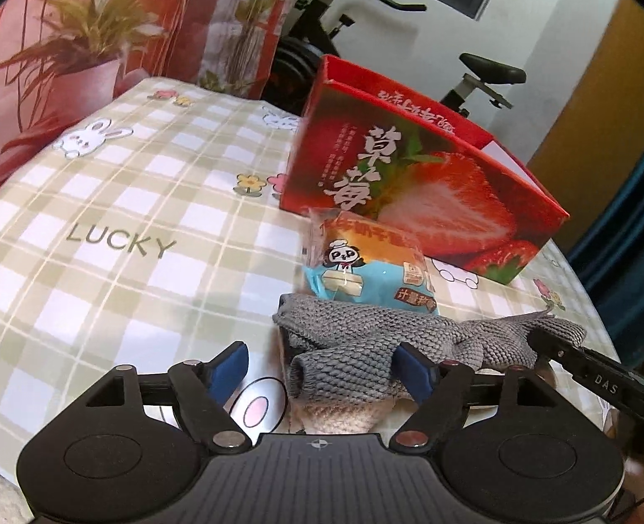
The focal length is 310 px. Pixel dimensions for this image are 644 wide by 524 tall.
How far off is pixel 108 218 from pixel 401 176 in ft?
0.831

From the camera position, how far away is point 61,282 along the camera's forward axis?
157 mm

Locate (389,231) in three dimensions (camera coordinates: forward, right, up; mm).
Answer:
(261, 57, 26)

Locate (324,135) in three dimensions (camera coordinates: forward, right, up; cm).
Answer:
(23.8, 0.2, 10.3)

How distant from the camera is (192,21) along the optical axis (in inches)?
17.81

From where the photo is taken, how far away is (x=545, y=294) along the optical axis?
39.5cm

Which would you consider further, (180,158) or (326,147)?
(180,158)

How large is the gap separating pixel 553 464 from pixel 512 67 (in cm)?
114.9

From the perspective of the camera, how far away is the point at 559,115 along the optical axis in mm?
624

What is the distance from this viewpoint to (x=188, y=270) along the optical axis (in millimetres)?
208

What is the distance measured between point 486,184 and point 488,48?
48.66 inches

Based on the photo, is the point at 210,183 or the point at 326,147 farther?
the point at 210,183

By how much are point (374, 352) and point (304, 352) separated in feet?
0.112

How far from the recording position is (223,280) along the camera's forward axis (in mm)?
214

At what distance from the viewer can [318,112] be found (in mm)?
224

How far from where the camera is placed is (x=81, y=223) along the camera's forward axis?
194mm

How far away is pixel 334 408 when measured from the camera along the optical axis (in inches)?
5.57

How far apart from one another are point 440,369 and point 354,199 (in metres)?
0.203

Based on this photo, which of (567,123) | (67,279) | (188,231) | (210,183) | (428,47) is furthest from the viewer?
(428,47)

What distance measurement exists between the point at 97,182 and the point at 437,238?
13.54 inches

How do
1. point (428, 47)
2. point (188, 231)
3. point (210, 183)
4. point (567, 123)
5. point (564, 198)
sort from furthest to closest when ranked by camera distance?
point (428, 47) > point (564, 198) > point (567, 123) > point (210, 183) > point (188, 231)

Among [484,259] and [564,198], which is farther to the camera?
[564,198]

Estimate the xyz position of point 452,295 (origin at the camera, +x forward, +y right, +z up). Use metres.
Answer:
(0.301, 0.135, -0.033)
